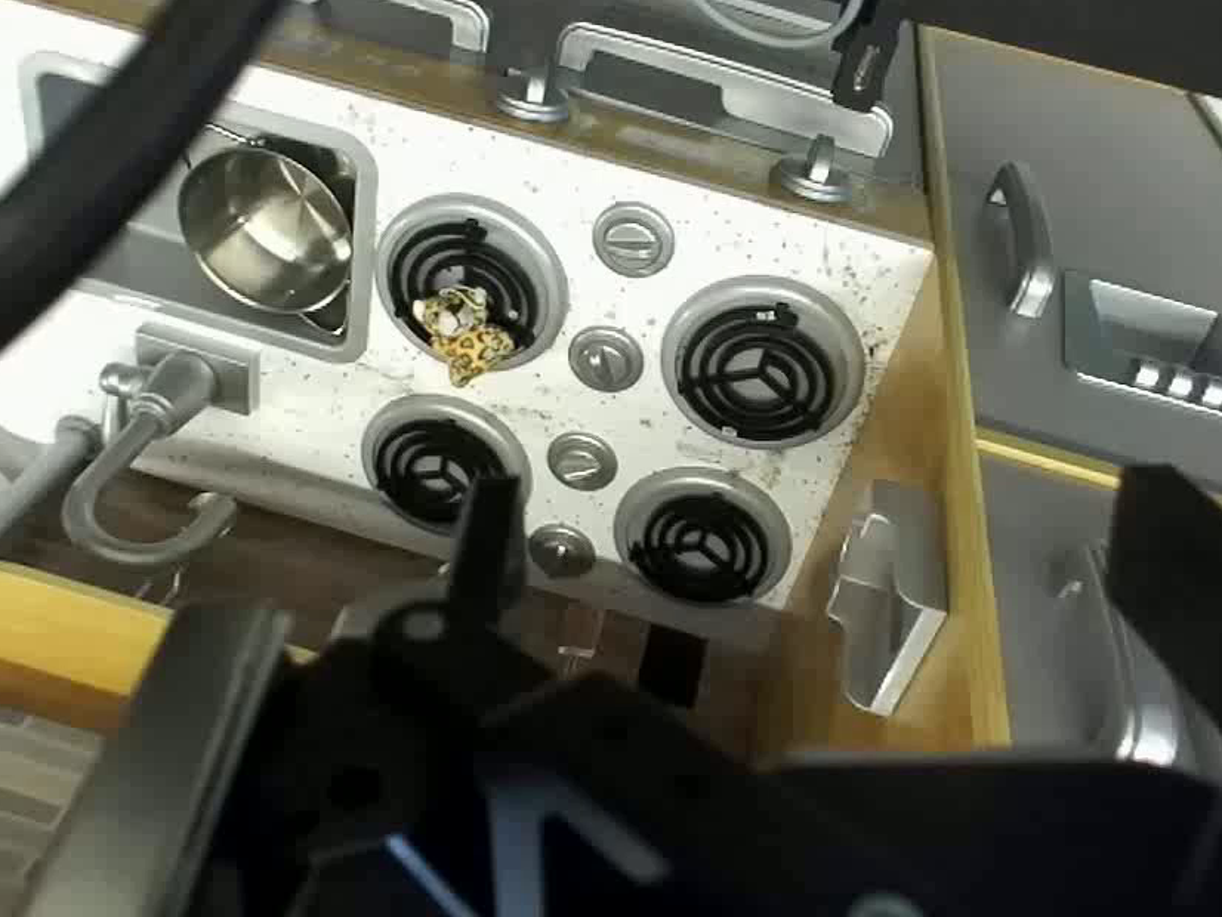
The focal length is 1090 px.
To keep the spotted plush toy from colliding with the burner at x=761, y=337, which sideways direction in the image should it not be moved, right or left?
Right.
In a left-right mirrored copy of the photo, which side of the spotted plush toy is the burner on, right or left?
Left.
